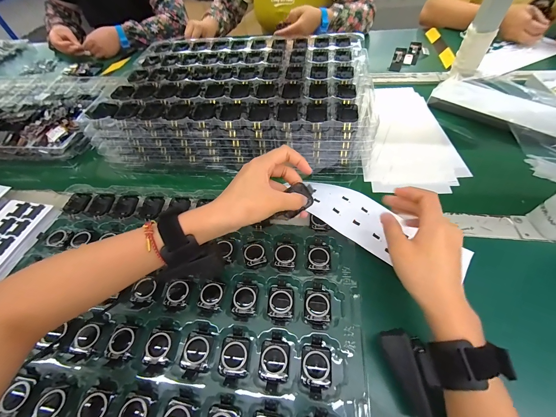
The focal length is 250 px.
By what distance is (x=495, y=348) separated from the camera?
208 mm

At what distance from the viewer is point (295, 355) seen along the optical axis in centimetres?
28.2

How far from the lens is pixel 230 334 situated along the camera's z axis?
0.296 meters

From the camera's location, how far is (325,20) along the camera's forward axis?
704 millimetres

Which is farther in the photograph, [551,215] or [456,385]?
[551,215]

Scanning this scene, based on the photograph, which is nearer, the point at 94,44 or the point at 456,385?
the point at 456,385

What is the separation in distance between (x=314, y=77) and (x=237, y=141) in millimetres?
193

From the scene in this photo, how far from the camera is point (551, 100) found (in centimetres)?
48.2

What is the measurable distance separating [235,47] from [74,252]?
0.532 m

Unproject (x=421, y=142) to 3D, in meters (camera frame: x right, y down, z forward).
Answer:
(0.283, -0.129, 0.490)

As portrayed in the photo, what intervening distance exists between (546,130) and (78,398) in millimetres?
813

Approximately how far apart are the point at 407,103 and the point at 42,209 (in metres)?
0.756

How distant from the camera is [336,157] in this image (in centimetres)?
42.4

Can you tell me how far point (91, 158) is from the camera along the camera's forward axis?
1.958ft

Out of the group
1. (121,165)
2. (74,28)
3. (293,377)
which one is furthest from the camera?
(74,28)

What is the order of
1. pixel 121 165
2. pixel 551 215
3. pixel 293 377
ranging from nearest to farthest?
pixel 293 377
pixel 551 215
pixel 121 165

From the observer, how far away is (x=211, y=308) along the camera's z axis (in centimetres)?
31.7

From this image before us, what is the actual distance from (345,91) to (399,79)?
0.306 m

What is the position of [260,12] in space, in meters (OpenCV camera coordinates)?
(-0.061, -0.701, 0.890)

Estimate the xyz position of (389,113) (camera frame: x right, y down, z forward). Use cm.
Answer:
(24.3, -20.6, 54.3)

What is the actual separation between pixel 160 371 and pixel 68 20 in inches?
50.43

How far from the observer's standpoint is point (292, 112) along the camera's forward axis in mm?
397

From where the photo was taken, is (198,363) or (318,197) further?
(318,197)
